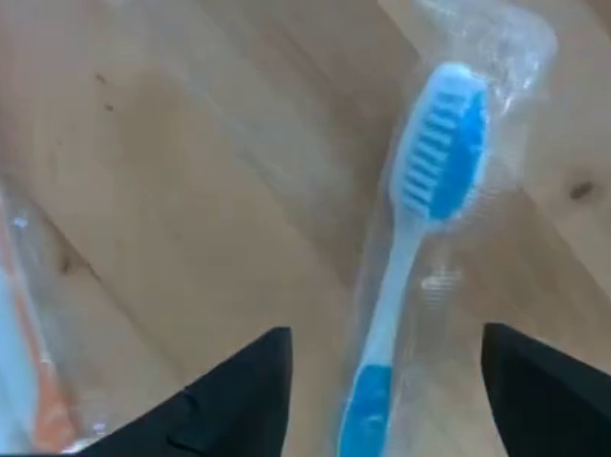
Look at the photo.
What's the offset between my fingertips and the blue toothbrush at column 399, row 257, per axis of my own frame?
Right: 0 mm, up: 19 mm, forward: 9 mm.
